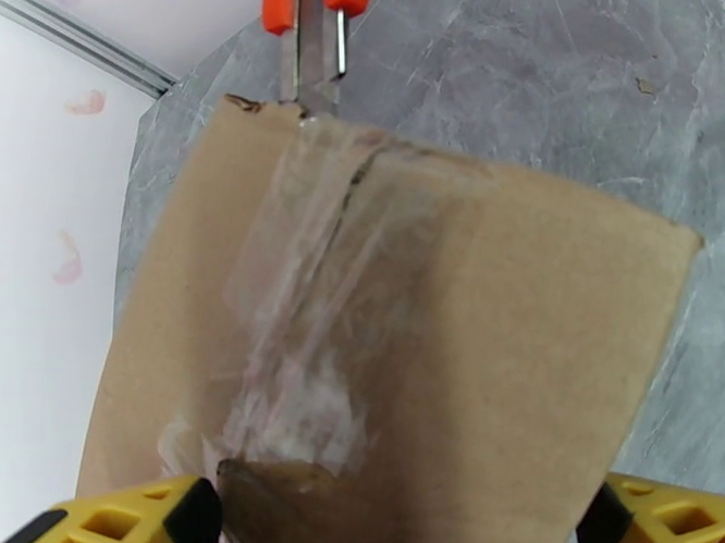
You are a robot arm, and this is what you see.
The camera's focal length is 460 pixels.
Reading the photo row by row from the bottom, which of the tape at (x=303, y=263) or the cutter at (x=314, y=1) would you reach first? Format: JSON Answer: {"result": "the tape"}
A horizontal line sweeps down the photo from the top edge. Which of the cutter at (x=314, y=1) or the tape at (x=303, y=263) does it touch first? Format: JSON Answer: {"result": "the cutter"}
